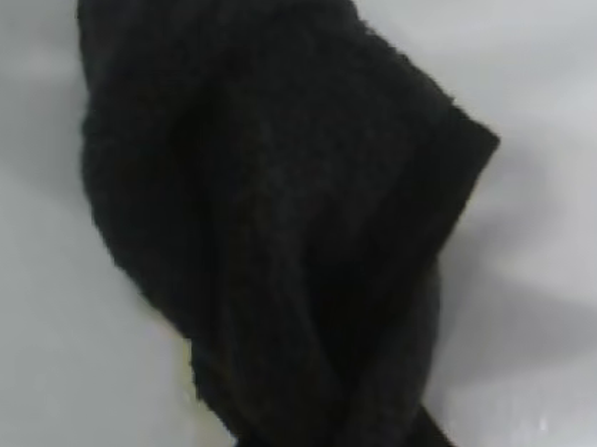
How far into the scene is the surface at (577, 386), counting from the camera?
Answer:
12.8 centimetres
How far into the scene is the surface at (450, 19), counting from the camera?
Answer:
12.6 centimetres
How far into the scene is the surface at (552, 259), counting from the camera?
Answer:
12.7 centimetres
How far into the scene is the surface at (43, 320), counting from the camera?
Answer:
13.6 centimetres
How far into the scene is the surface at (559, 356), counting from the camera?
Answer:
12.8 centimetres
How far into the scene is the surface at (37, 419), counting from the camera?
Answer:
13.7 centimetres
